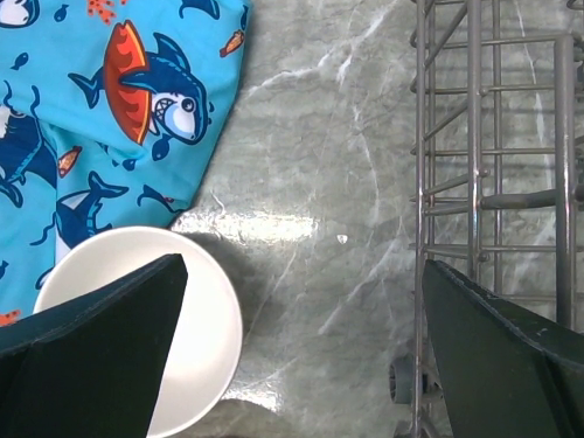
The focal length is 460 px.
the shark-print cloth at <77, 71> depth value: 11.2 inches
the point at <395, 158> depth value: 12.5 inches
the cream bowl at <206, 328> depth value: 11.9 inches
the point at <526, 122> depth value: 12.3 inches
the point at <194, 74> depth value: 11.8 inches
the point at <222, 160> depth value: 12.7 inches
